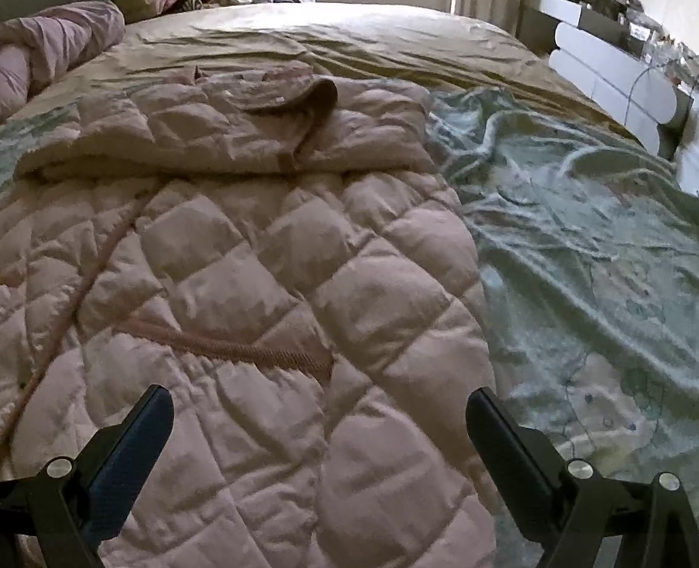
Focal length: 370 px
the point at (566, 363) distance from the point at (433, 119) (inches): 14.2
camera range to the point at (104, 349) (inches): 7.5
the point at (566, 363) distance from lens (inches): 8.7
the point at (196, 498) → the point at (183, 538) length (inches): 0.9
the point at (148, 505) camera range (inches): 5.3
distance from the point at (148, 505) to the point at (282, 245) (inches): 7.3
